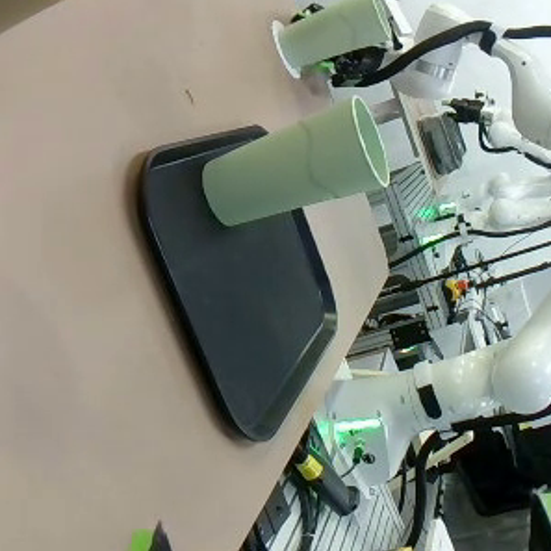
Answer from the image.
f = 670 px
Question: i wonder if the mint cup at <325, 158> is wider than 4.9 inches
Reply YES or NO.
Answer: NO

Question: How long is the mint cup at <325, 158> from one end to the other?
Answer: Looks like 6.6 inches.

